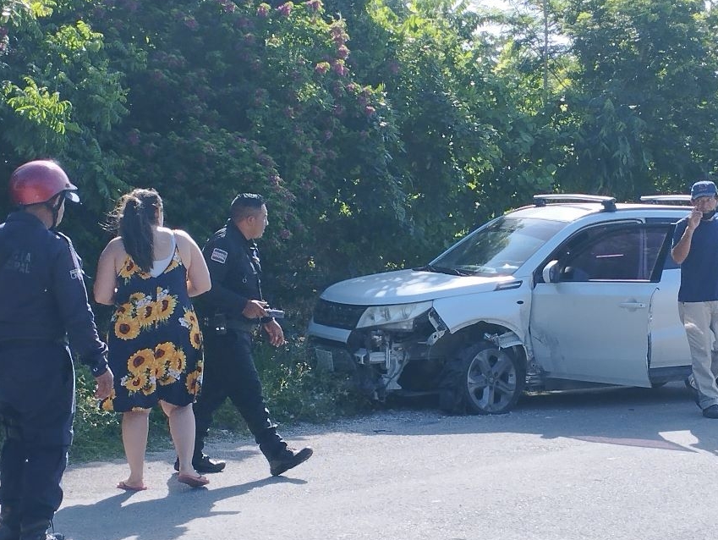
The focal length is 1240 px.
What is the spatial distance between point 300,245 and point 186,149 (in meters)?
1.98

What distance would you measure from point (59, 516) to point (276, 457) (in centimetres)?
148

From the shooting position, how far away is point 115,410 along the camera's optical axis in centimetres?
708

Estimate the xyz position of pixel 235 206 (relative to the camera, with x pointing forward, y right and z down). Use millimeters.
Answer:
(7809, -775, -402)

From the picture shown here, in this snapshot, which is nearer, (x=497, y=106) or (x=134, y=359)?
(x=134, y=359)

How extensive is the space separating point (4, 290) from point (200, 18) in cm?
678

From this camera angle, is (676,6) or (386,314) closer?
(386,314)

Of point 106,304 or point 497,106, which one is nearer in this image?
point 106,304

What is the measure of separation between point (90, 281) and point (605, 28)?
7665 millimetres

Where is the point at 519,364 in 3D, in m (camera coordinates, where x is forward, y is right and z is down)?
(10.35, 1.35, 0.79)

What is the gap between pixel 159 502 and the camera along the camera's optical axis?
7.13 m

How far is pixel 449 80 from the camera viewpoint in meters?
14.0

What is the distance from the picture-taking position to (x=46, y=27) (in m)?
10.7

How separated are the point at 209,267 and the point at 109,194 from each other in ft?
8.97

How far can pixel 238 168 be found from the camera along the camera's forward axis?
439 inches

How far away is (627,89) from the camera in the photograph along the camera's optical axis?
51.7ft

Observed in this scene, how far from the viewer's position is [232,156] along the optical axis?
1124 centimetres

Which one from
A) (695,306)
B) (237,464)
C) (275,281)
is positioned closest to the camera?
(237,464)

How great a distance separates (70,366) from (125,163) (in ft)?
16.5

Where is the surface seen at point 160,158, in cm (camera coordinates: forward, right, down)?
(1133, -181, -101)

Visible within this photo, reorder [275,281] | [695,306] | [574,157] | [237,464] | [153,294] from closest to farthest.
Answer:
1. [153,294]
2. [237,464]
3. [695,306]
4. [275,281]
5. [574,157]

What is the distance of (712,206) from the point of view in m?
9.97

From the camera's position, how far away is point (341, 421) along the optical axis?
10.0 meters
